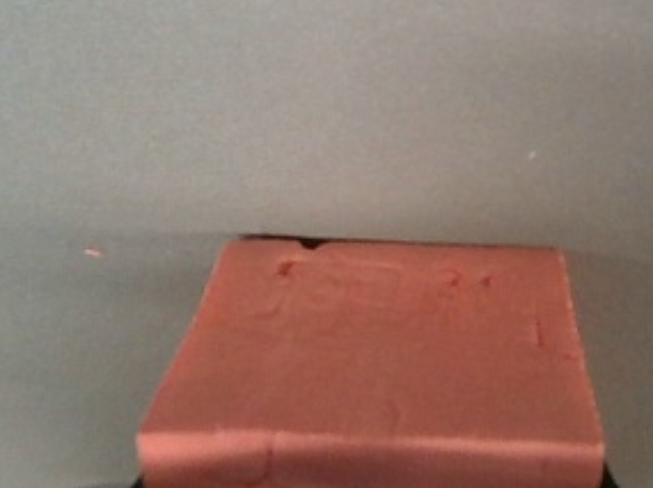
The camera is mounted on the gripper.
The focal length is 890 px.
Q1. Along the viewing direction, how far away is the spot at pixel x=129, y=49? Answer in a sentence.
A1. The spot at pixel x=129, y=49 appears at a camera distance of 6.3 in.

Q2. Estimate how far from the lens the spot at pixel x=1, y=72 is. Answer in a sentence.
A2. Judging by eye, the spot at pixel x=1, y=72 is 6.5 in from the camera.

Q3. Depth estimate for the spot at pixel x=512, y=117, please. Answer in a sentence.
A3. The picture puts the spot at pixel x=512, y=117 at a depth of 6.0 in.

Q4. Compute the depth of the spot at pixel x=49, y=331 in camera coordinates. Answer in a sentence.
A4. The camera sees the spot at pixel x=49, y=331 at a depth of 7.6 in.

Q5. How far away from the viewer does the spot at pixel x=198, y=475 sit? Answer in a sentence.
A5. From the viewpoint of this photo, the spot at pixel x=198, y=475 is 4.7 in away.

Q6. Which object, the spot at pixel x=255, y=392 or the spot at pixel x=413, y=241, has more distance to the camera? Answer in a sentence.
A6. Comparing how far the spot at pixel x=255, y=392 and the spot at pixel x=413, y=241 are from the camera, the farther is the spot at pixel x=413, y=241.

